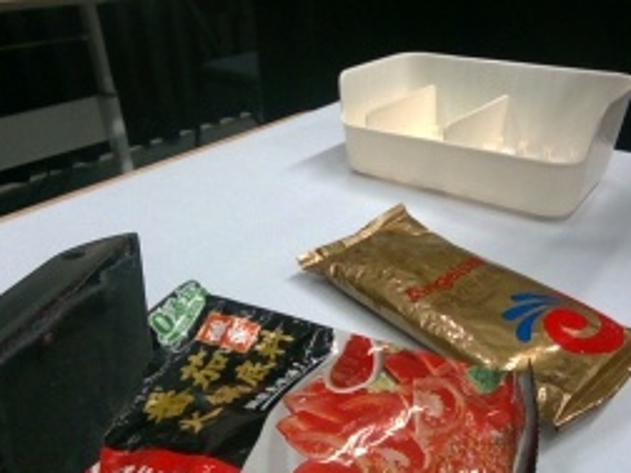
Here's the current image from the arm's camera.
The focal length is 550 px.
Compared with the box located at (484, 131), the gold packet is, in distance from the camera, closer.
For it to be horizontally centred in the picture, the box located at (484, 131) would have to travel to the left.
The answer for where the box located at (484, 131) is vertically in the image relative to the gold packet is up.
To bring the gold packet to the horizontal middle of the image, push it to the left.
